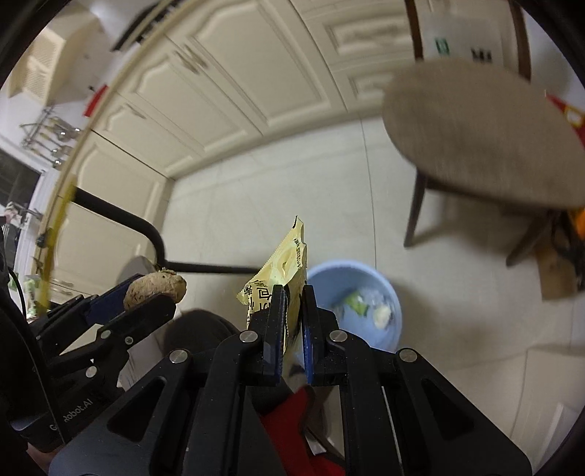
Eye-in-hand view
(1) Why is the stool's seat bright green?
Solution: The stool's seat is brown, not bright green.
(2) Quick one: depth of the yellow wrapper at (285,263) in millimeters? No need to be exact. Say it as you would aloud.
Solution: One hundred twenty-seven millimetres.
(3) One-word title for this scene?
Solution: Kitchen
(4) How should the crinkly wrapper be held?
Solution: Pinch it gently between the jaws.
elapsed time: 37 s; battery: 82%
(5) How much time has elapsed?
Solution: 37 seconds
